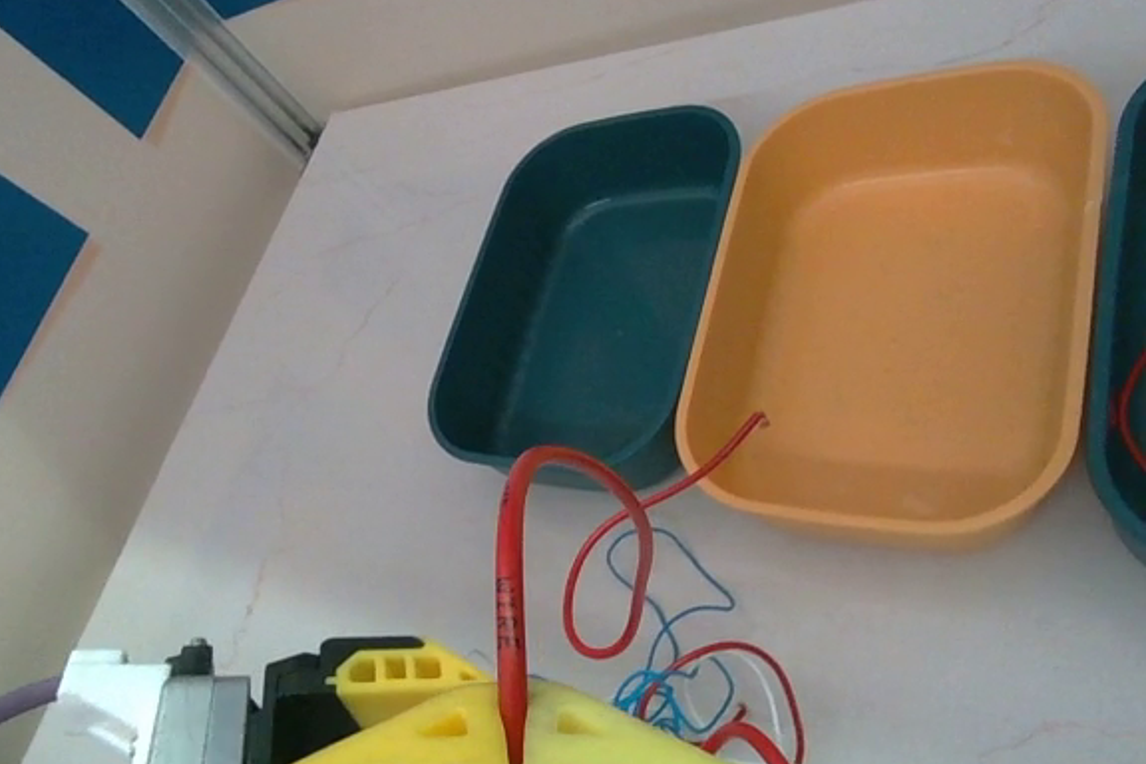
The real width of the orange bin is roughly 16.4 cm.
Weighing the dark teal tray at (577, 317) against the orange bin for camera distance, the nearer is the orange bin.
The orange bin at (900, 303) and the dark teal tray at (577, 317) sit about 20.0 cm from each other.
